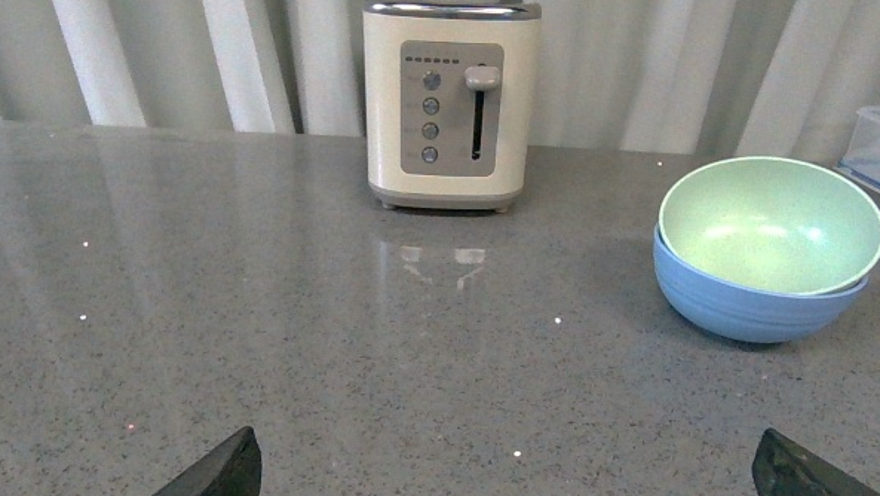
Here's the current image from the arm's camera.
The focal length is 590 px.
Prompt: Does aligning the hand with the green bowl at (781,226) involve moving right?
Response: Yes.

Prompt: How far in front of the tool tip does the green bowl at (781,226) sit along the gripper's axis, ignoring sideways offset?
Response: 324 mm.

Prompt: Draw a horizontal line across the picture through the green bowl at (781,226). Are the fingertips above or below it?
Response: Below.

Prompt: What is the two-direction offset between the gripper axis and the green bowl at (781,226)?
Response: Right by 233 mm; down by 81 mm.

